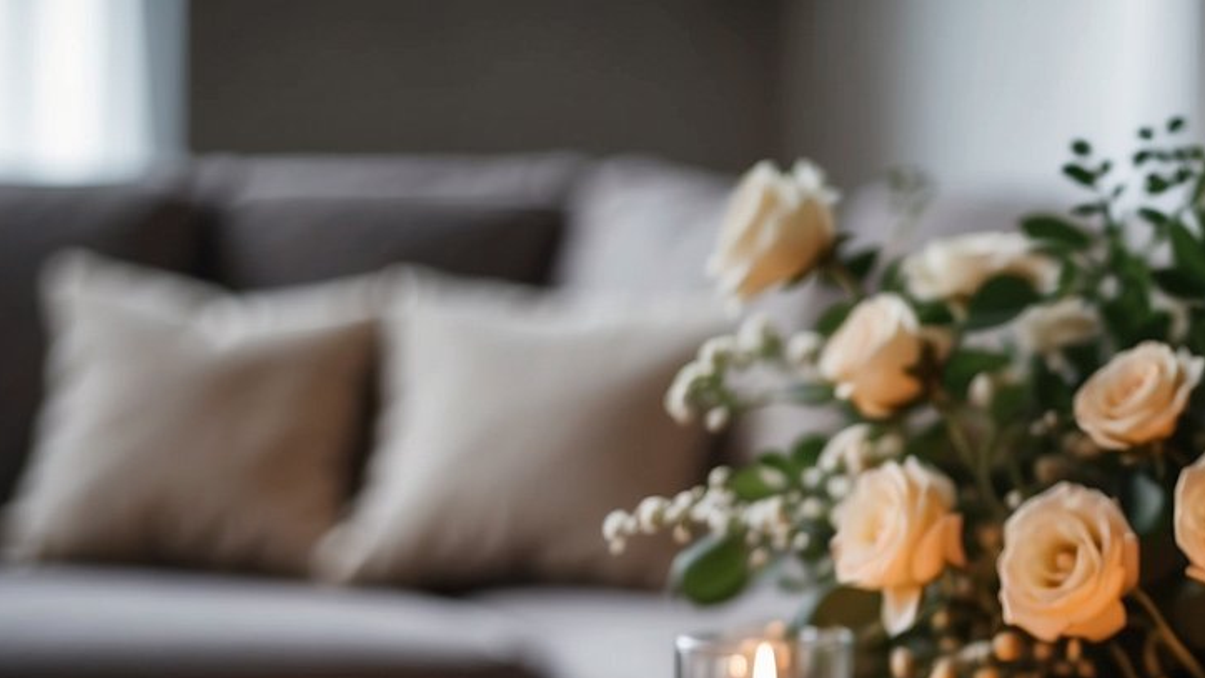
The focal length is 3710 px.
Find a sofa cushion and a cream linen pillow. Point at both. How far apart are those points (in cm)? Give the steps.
Sofa cushion: at (193, 420), depth: about 361.4 cm
Cream linen pillow: at (520, 437), depth: about 354.1 cm
Gap in the image plane: about 32.3 cm
Depth gap = 361.4 - 354.1 = 7.3 cm
Total distance = sqrt(gap in the image plane^2 + depth gap^2) = sqrt(32.3^2 + 7.3^2) = 33.1 cm
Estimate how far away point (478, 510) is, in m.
3.541
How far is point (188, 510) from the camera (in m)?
3.593
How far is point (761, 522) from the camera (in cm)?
198.8
